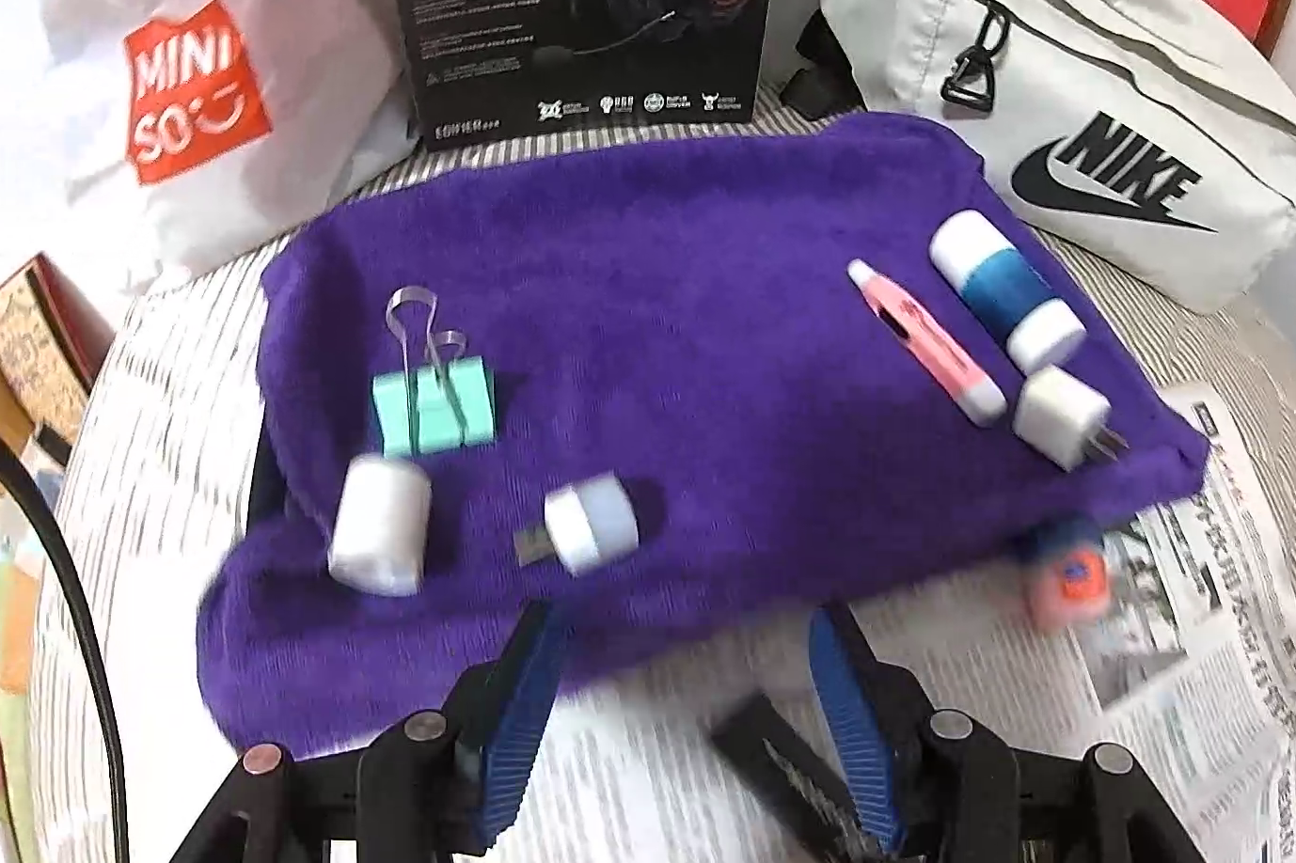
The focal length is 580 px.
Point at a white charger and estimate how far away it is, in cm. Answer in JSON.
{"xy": [1064, 416], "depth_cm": 17.7}
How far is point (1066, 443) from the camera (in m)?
0.180
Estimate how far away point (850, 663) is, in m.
0.094
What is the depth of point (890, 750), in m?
0.072
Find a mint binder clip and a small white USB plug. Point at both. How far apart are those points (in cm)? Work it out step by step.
Mint binder clip: at (434, 402), depth ~ 18.2 cm
Small white USB plug: at (589, 525), depth ~ 15.4 cm
Gap across the image ~ 7.0 cm
Depth gap = 18.2 - 15.4 = 2.8 cm
Distance = sqrt(gap across the image**2 + depth gap**2) = sqrt(7.0**2 + 2.8**2) = 7.5 cm
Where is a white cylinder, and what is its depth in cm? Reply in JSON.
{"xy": [379, 529], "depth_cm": 14.7}
